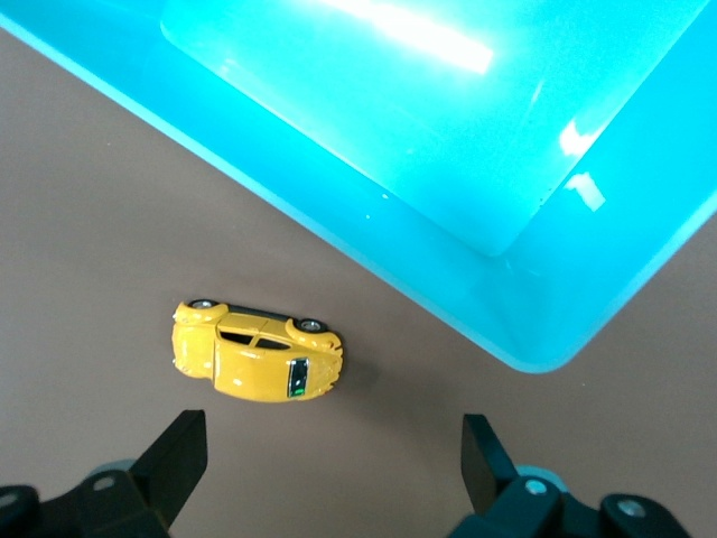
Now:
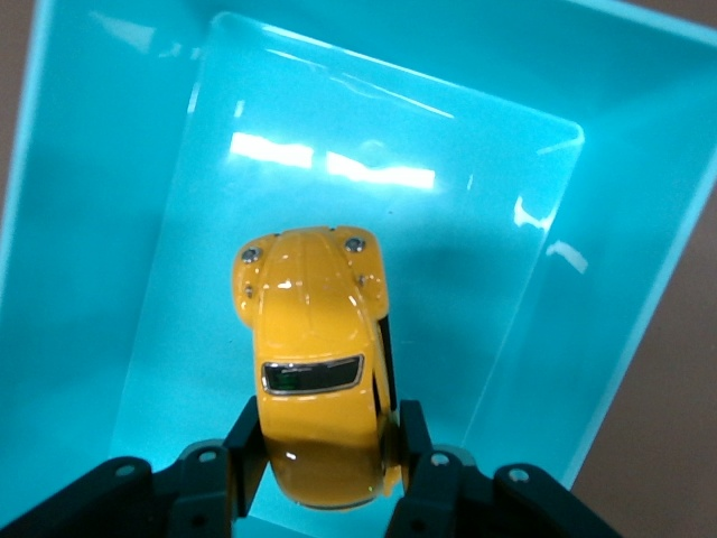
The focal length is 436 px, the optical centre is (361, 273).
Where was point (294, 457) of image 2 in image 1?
moved
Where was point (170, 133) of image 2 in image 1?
out of view
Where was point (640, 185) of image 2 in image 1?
out of view
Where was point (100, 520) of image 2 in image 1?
on the gripper
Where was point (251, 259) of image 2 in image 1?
moved
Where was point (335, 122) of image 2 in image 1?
out of view
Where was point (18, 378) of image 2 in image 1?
out of view
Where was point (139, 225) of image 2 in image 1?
out of view
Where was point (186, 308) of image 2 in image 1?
out of view
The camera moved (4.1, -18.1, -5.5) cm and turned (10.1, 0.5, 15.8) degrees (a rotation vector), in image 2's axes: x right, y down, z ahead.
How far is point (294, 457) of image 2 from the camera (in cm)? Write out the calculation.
Same point in image 1: it moved, so can't triangulate
Depth ~ 13.0 cm
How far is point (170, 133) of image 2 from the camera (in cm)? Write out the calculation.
Same point in image 1: out of view, so can't triangulate
Depth ~ 24.7 cm
